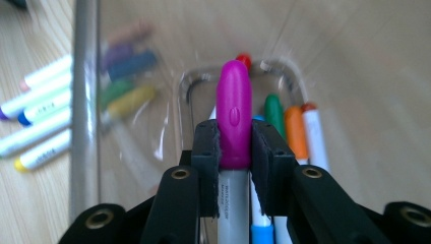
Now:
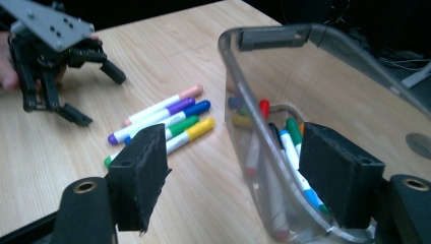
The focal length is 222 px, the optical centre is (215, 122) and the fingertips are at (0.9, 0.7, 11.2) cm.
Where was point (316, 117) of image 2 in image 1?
[327, 89]
